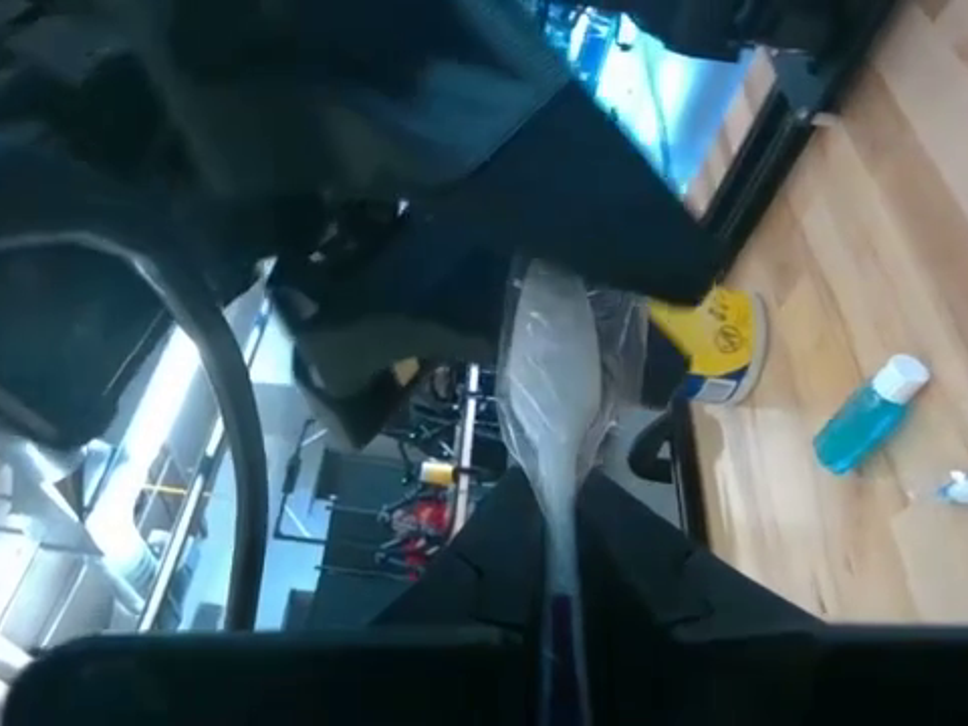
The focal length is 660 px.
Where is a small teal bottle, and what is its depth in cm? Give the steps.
Location: (868, 416)
Edge pixels: (822, 463), (922, 364)
Span in the image = √((922 − 822)² + (463 − 364)²) = 141 px
Physical span ≈ 9.0 cm
Distance = focal length × physical span / span in the image = 660 × 9.0 / 141 = 42.1 cm
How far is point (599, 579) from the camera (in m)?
0.076
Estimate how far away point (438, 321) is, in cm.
13.1
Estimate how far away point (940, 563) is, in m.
0.345
